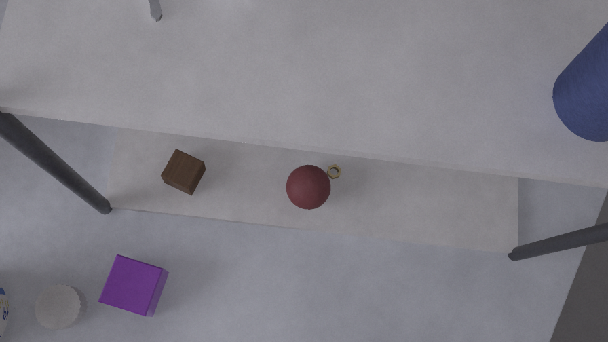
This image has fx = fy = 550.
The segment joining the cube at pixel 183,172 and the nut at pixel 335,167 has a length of 14.9 cm.
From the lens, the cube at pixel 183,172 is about 50.6 cm away.
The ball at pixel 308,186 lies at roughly 50.2 cm from the camera.
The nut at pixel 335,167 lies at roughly 55.0 cm from the camera.
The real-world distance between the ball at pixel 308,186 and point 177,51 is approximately 23.3 cm.
